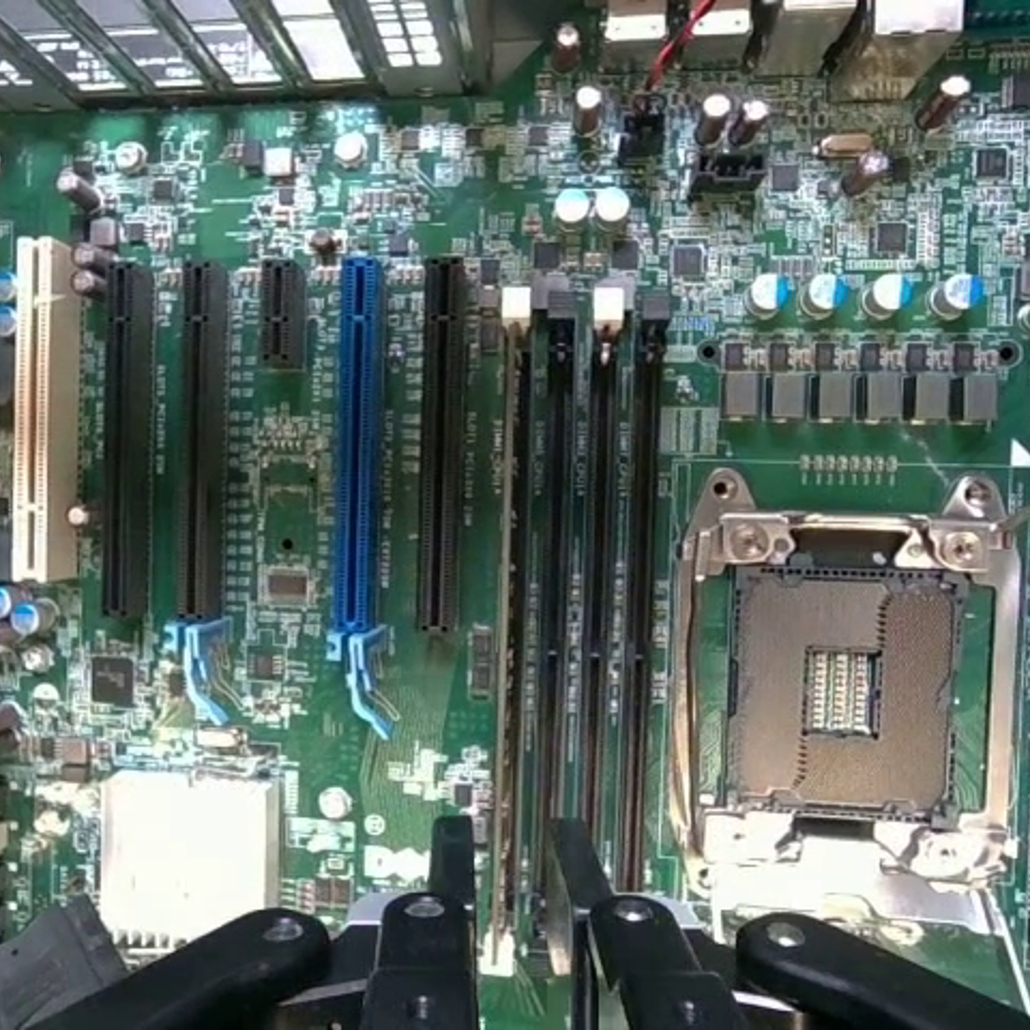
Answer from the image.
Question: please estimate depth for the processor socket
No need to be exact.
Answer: Roughly 0.20 m from the viewpoint.

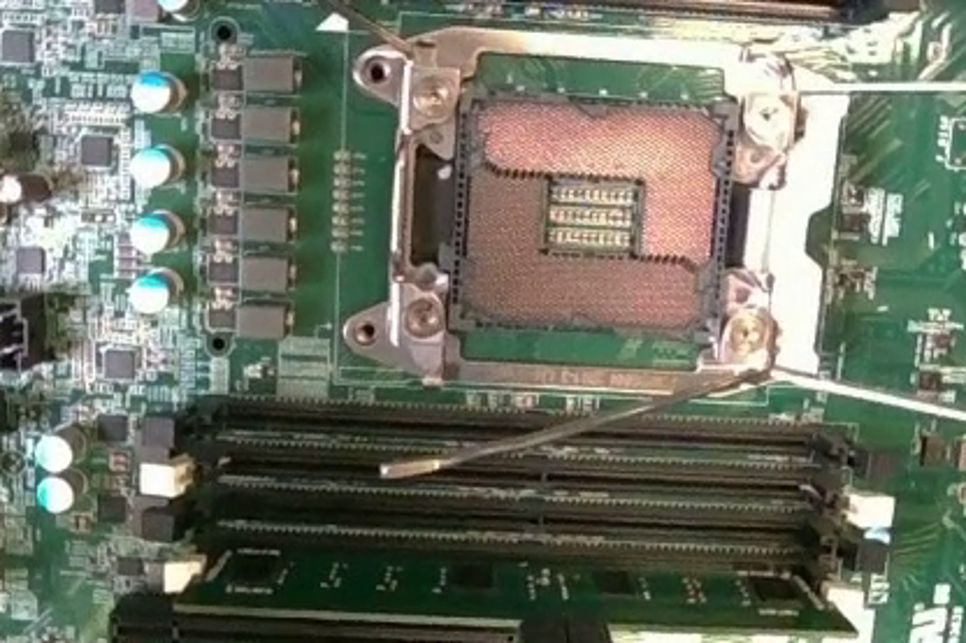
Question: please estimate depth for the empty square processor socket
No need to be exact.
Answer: Roughly 0.20 m from the viewpoint.

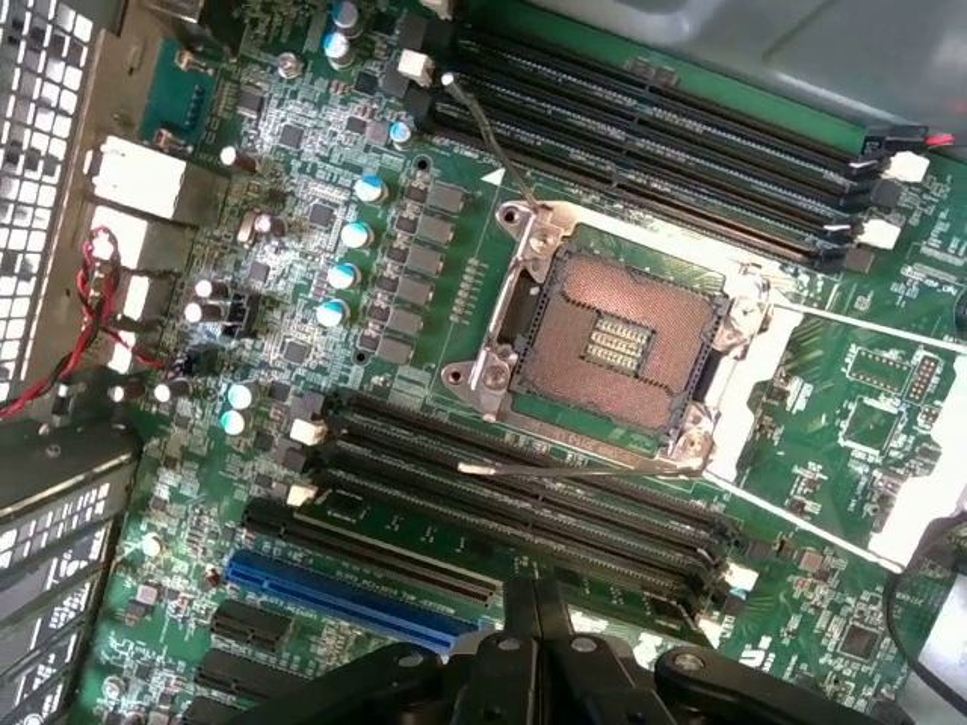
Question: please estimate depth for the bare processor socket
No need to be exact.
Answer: Roughly 0.20 m from the viewpoint.

